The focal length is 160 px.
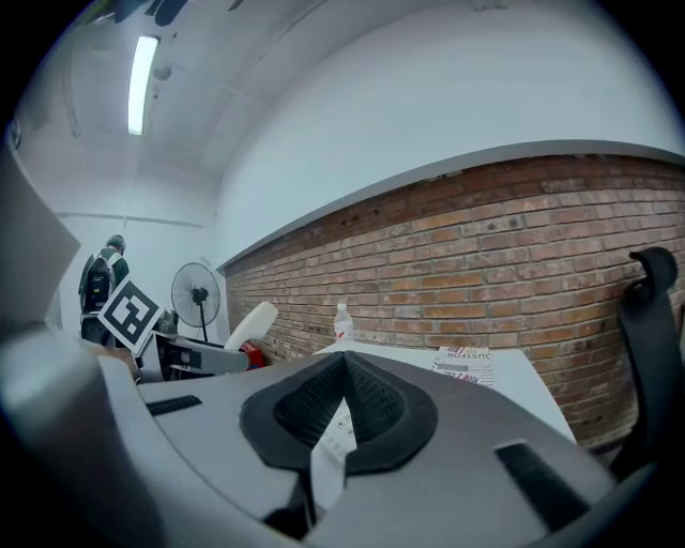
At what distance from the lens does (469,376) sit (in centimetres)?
31.1

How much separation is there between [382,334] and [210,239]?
2.96 metres

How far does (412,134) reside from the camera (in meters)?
0.48

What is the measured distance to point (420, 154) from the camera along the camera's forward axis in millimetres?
475

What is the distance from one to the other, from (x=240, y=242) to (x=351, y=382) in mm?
1722

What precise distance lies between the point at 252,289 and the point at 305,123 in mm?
1544

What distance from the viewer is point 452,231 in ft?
1.78

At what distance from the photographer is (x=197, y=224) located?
2060mm

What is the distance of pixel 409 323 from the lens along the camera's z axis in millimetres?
635

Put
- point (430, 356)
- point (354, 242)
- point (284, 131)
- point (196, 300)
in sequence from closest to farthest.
point (430, 356)
point (354, 242)
point (284, 131)
point (196, 300)

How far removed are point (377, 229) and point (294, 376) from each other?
0.72 meters

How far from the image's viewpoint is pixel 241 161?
1658 millimetres

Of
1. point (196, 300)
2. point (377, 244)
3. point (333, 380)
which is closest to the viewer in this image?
point (333, 380)

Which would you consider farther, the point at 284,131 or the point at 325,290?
the point at 284,131

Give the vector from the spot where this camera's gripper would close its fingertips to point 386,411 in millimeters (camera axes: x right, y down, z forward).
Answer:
(28, 14, -44)

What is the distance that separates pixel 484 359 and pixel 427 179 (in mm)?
695

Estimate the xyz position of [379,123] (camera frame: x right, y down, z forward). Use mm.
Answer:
(156, -667, 562)

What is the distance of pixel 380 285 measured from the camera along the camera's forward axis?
0.72 metres

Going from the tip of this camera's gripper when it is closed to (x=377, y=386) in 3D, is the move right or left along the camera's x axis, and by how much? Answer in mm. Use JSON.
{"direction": "right", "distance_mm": 24}

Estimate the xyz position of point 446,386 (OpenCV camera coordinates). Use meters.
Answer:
(0.050, 0.055, 0.061)

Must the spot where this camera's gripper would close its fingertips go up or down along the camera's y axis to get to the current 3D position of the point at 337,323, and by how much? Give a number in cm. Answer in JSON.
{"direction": "down", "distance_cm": 13.4}

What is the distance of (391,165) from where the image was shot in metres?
0.54

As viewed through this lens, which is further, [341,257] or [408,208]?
[341,257]

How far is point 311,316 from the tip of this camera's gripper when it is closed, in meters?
0.92

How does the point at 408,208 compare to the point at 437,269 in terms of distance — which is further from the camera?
the point at 408,208

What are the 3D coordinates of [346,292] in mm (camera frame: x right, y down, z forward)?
(10, 102, 830)

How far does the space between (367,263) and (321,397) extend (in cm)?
69.8
